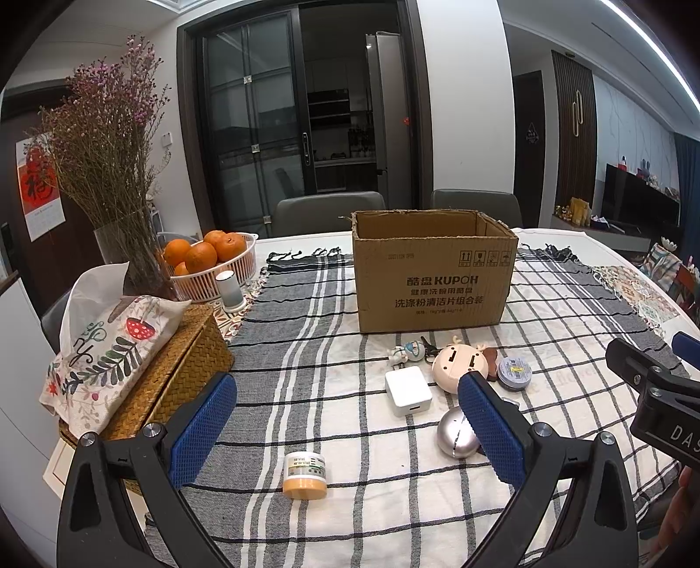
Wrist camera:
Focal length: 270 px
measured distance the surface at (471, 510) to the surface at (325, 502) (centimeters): 13.8
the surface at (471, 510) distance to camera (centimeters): 16.9
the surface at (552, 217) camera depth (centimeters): 217.7
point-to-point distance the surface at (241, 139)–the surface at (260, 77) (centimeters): 44.4
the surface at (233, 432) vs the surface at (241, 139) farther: surface at (241, 139)
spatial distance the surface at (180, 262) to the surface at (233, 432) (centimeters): 45.5
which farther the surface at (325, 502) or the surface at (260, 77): surface at (260, 77)
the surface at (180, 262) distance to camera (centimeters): 55.0
